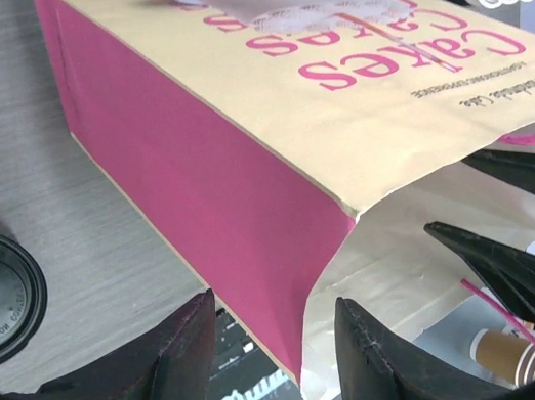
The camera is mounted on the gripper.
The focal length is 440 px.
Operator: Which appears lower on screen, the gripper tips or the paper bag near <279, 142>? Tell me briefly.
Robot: In the 2D image, the gripper tips appear lower than the paper bag near <279, 142>.
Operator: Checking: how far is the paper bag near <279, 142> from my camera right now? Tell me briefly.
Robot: Depth: 13.6 centimetres.
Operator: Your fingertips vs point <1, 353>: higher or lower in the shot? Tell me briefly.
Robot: In the shot, the fingertips appear higher than point <1, 353>.
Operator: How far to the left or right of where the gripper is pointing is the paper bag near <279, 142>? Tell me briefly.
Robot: About 0.2 centimetres right.
